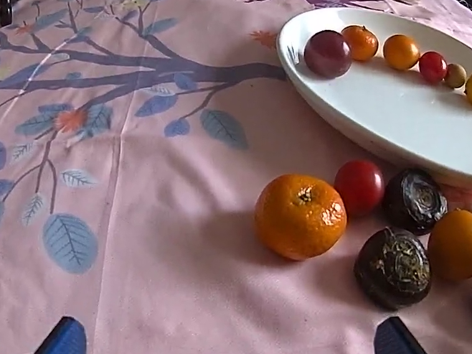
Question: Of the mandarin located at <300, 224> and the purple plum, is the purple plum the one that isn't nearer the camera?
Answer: yes

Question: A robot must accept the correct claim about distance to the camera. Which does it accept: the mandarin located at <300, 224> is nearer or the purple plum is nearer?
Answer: the mandarin is nearer

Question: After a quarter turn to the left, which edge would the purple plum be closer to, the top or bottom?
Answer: top

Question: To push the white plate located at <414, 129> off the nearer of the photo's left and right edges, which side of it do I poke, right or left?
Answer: left

